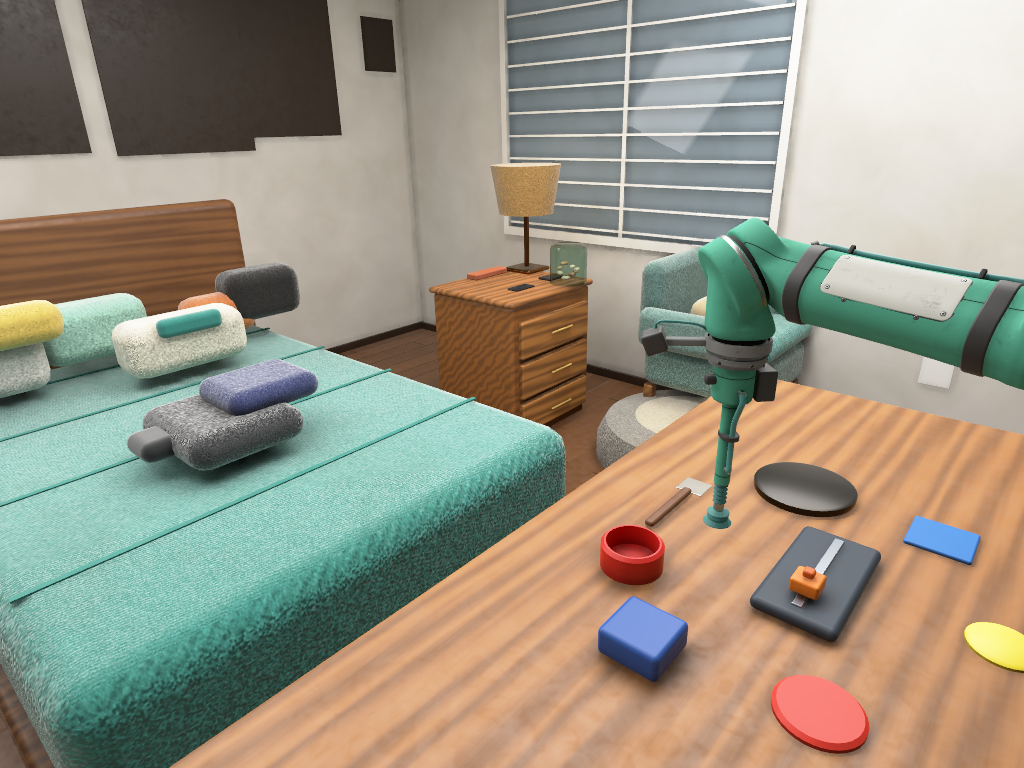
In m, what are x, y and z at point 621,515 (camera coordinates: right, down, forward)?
(0.198, 0.237, 1.160)

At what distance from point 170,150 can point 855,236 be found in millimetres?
3411

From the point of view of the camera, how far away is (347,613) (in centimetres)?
142.6

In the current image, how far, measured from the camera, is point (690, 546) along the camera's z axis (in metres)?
1.07

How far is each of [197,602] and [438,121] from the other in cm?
373.3

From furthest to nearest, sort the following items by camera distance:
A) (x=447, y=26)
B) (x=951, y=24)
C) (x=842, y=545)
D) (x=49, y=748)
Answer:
(x=447, y=26) → (x=951, y=24) → (x=49, y=748) → (x=842, y=545)

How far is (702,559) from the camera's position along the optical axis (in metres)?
1.04

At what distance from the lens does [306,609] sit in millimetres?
1339

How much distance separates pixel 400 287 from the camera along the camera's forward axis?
477.6 centimetres

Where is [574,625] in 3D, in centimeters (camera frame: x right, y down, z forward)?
(8.8, 34.1, 90.7)

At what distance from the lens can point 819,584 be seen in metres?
0.90

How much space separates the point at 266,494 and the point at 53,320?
1.15m

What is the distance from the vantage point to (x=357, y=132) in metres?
4.21

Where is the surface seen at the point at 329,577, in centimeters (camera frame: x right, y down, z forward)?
(-39.2, 41.6, 138.2)

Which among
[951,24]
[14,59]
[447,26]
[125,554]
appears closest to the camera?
[125,554]

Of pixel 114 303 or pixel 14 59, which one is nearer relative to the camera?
pixel 114 303

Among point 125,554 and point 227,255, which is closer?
point 125,554

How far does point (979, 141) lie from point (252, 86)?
11.606ft

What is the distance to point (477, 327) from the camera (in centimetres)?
301.5

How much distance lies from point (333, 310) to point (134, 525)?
9.851ft

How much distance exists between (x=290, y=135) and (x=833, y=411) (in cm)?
348.9

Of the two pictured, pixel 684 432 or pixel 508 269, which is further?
pixel 508 269

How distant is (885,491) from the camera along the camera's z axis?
121.7 centimetres
